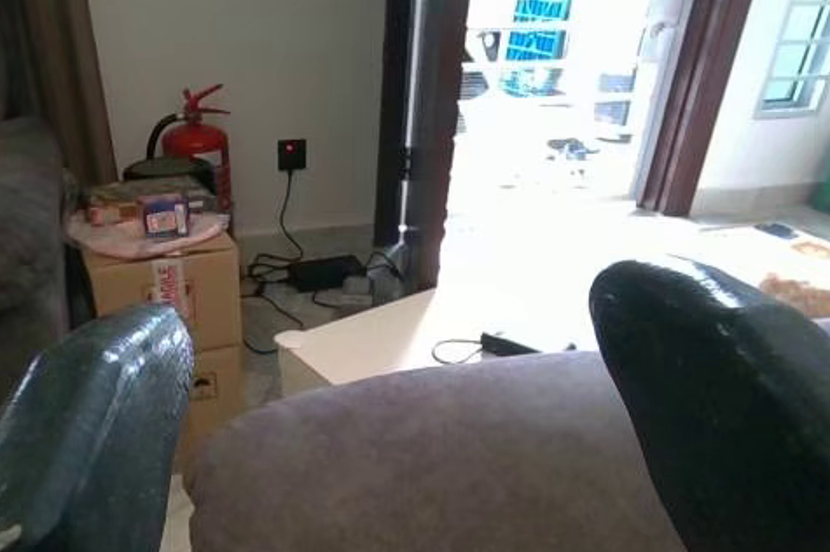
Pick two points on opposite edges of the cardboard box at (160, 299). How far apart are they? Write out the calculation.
Actual size ≈ 21.8 cm
Edges: (96, 308), (238, 290)
Size in the image = √((238 - 96)² + (308 - 290)²) = 143 px
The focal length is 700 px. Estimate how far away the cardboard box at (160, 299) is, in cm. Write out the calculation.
Distance from the camera = focal length × actual size / size in the image = 700 × 21.8 / 143 = 106.7 cm
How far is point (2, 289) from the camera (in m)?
0.80
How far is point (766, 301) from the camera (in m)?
0.08
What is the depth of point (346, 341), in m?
0.98
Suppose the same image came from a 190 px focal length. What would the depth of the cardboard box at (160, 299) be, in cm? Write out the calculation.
Distance from the camera = focal length × actual size / size in the image = 190 × 21.8 / 143 = 29.0 cm
